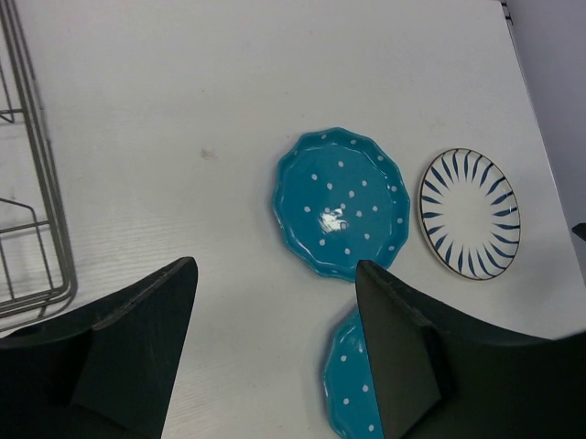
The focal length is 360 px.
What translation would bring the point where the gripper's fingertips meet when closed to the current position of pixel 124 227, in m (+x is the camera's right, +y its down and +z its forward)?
(-0.164, -0.015, 0.218)

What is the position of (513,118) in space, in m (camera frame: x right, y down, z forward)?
(0.396, -0.189, 0.627)

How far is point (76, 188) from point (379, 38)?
469 millimetres

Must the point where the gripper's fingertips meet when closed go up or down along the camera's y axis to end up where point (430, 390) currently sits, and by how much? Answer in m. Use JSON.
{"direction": "down", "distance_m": 0.017}

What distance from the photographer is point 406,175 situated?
51.4 centimetres

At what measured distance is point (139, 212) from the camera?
0.375m

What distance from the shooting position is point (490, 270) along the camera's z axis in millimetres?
540

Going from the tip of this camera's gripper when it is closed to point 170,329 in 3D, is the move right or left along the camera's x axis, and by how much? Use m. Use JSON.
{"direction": "left", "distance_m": 0.034}

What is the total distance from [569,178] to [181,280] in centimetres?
79.4

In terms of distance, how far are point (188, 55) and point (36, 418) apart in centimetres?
44.0

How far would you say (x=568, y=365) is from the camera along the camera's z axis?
42 millimetres

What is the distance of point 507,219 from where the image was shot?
566mm

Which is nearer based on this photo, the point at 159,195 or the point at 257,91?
the point at 159,195

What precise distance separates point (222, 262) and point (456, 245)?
0.345 m

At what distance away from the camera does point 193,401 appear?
0.363 m

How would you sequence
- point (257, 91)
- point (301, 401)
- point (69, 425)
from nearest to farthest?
point (69, 425)
point (301, 401)
point (257, 91)

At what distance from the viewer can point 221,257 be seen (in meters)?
0.399

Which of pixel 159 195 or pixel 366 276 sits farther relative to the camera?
pixel 159 195

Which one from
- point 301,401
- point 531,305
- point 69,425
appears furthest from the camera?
point 531,305

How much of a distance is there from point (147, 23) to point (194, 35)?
0.053 meters

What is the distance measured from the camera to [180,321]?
5.15 inches

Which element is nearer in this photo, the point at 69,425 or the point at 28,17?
the point at 69,425

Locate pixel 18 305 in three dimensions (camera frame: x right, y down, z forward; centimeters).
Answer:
(-24.7, 7.3, 32.3)

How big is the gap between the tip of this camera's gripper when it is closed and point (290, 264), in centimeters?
28.0

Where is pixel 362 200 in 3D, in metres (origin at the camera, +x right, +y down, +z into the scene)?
(0.095, -0.032, 0.469)

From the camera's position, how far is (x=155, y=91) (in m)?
0.402

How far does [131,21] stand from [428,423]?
1.569 ft
